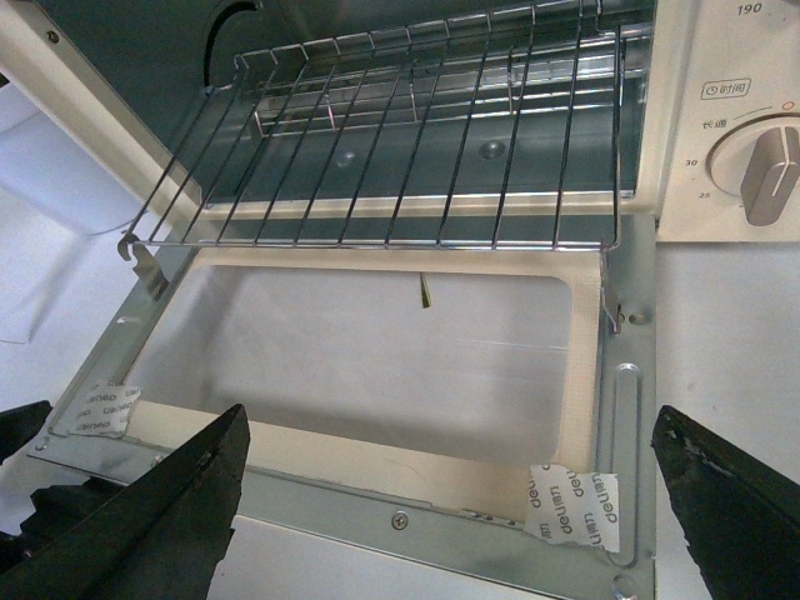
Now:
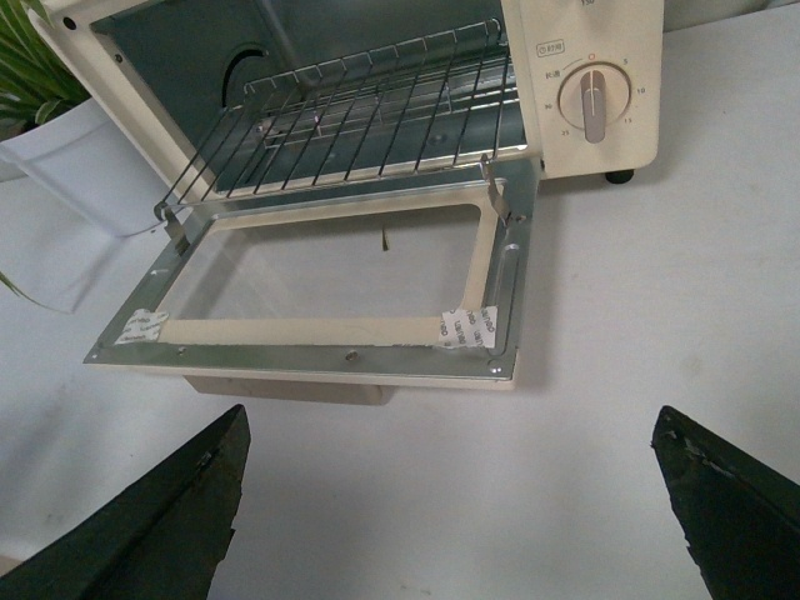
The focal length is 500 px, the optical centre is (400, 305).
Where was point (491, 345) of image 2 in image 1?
[615, 548]
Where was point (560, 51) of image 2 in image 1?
[740, 95]
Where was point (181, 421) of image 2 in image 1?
hidden
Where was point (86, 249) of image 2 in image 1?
[41, 248]
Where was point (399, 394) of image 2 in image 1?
hidden
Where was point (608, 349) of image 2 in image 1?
hidden
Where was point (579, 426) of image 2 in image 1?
out of view
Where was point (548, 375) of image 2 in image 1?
[661, 542]
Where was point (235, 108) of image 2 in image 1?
[223, 88]
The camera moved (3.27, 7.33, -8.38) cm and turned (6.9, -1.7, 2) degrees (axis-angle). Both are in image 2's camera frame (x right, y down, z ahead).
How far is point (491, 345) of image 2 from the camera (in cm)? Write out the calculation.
Same point in image 1: (615, 548)
Lens distortion: small
Corrected for the turn = (615, 548) rotated by (-6.9, 1.7, -2) degrees = (659, 623)
Shift in y = 623 - 345 = 278 px
Pixels from centre = 623 - 305 = 318 px
Depth = (focal length · move down - pixels from centre · move ahead) / shift = (500 · 7.33 - 318 · (-8.38)) / 278 = (3665 - (-2664.84)) / 278 = 6329.84 / 278 = 22.8 cm
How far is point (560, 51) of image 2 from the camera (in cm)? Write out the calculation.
Same point in image 1: (740, 95)
Lens distortion: small
Corrected for the turn = (740, 95) rotated by (-6.9, 1.7, -2) degrees = (740, 148)
Shift in x = 740 - 560 = 180 px
Pixels from centre = 740 - 400 = 340 px
Depth = (focal length · move right - pixels from centre · move ahead) / shift = (500 · 3.27 - 340 · (-8.38)) / 180 = (1635 - (-2849.2)) / 180 = 4484.2 / 180 = 24.9 cm
